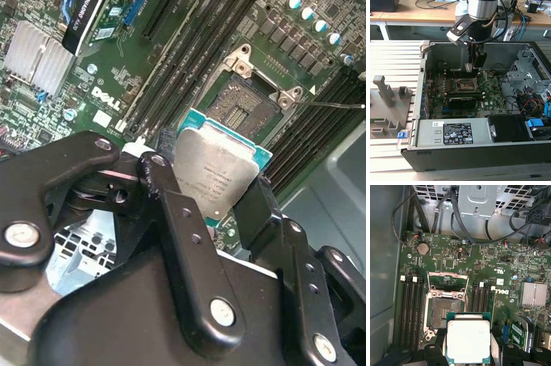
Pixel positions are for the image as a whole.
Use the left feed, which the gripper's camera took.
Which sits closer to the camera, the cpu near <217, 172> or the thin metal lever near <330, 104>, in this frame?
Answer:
cpu
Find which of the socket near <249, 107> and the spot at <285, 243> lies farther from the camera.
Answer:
socket near <249, 107>
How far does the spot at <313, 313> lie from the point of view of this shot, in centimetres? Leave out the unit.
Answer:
7.5
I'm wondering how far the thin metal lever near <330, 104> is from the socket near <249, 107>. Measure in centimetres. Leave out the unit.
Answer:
6.7
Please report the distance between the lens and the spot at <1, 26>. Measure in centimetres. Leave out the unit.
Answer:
23.9
